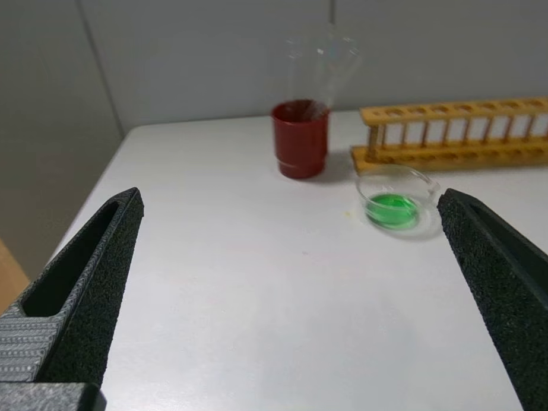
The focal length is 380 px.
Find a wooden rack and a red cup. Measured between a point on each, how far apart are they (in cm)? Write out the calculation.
Wooden rack: at (526, 146), depth ≈ 51.9 cm
Red cup: at (300, 131), depth ≈ 49.6 cm
Gap across the image ≈ 31.3 cm
Depth gap = 51.9 - 49.6 = 2.3 cm
Straight-line distance = √(gap across the image² + depth gap²) = √(31.3² + 2.3²) = 31.4 cm
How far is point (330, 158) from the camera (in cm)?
57.7
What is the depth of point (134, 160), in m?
0.625
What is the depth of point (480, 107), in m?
0.480
